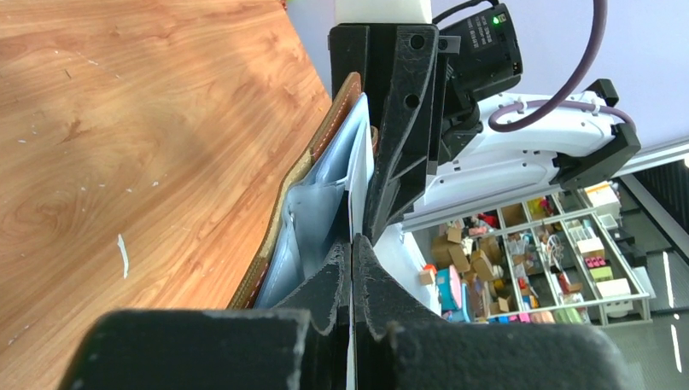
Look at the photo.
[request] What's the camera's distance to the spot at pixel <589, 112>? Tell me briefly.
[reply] The camera sees the spot at pixel <589, 112> at a depth of 0.396 m.
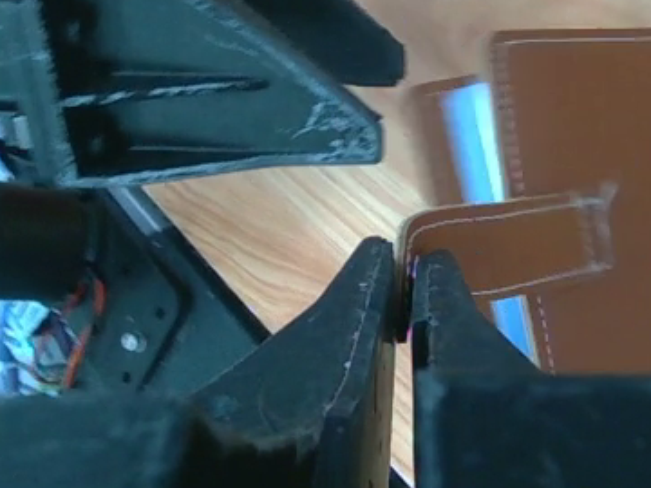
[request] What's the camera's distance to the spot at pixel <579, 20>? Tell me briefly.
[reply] The camera sees the spot at pixel <579, 20> at a depth of 0.274 m.
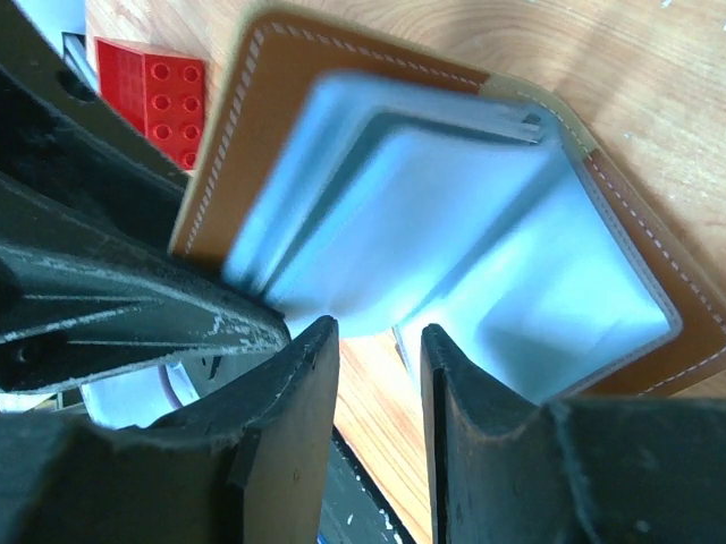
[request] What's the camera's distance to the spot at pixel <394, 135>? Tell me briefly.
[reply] The camera sees the spot at pixel <394, 135> at a depth of 0.095 m.
